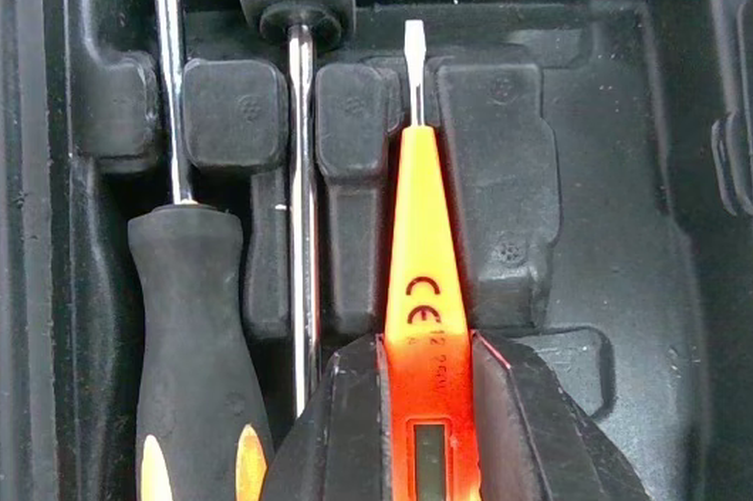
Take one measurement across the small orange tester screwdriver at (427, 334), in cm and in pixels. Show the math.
Physical size ≈ 1.4 cm
Opposite edges: (383, 336), (467, 334)
Apparent size = √((467 - 383)² + (336 - 334)²) = 84 px
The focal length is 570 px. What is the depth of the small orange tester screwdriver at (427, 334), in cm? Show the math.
Distance from the camera = focal length × physical size / apparent size = 570 × 1.4 / 84 = 9.5 cm
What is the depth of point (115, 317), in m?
0.10
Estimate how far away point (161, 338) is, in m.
0.10
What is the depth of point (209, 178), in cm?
10.2
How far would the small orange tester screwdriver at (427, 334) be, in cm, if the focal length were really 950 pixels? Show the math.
Distance from the camera = focal length × physical size / apparent size = 950 × 1.4 / 84 = 15.8 cm
